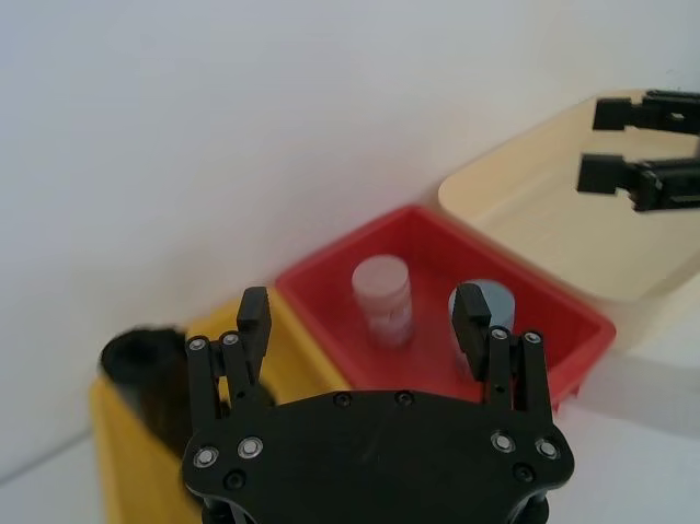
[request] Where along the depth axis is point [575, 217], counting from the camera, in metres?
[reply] 0.531 m
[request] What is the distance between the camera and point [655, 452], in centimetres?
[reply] 32.7 cm
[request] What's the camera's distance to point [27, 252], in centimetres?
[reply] 29.9 cm
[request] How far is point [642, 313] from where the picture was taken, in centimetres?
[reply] 33.5 cm
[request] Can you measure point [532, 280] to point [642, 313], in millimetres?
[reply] 84 mm
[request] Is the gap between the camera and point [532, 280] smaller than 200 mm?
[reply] no
